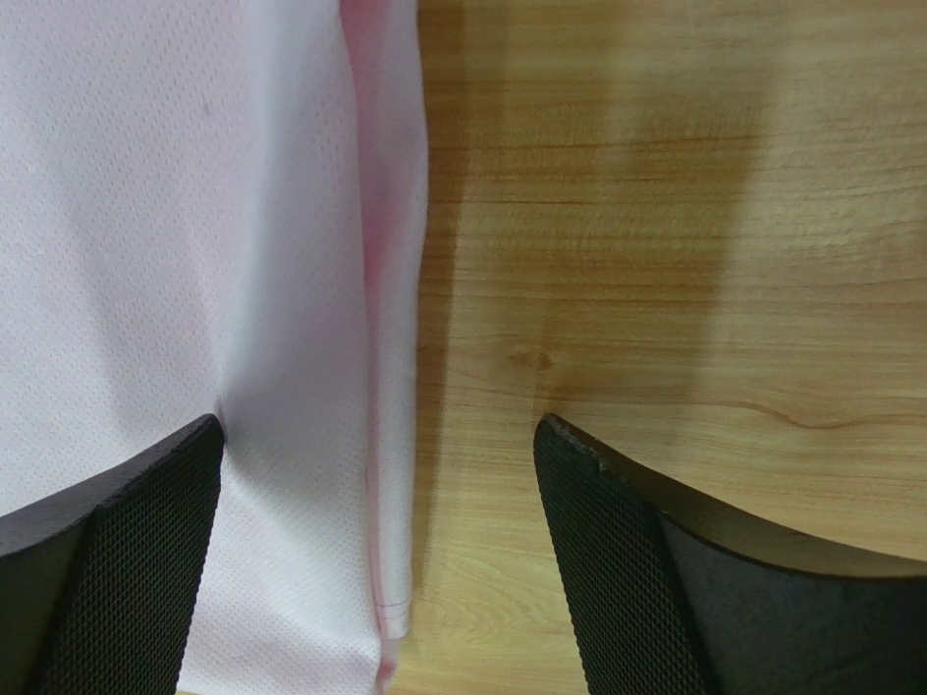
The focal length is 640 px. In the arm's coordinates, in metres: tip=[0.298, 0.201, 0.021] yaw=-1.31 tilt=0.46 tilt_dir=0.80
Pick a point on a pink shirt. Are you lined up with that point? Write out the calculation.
Pink shirt: at (60, 221)
Spot straight below the gripper: (382, 424)
Gap right in the picture ≈ -0.076 m
Gap up in the picture ≈ 0.045 m
Picture right, in the arm's axes = (cos(yaw), sin(yaw)) = (cos(-1.31), sin(-1.31)) = (0.258, -0.966)
Picture up, in the arm's axes = (-sin(yaw), cos(yaw)) = (0.966, 0.258)
Move = gap right × picture right + gap up × picture up = -0.076 × (0.258, -0.966) + 0.045 × (0.966, 0.258) = (0.024, 0.085) m
Goal = tip + move = (0.298, 0.201) + (0.024, 0.085) = (0.322, 0.286) m
Distance to move = √(0.024² + 0.085²) = 0.088 m
Lined up (within 0.02 m)? 0.088 ≥ 0.02, so no
